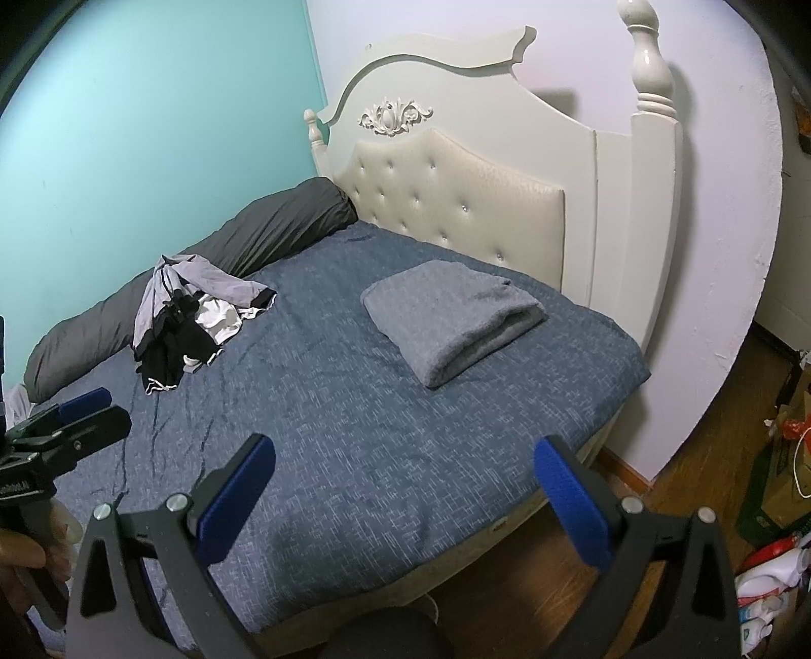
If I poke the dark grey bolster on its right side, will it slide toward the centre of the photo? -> No.
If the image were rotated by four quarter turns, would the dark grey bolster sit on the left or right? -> Left.
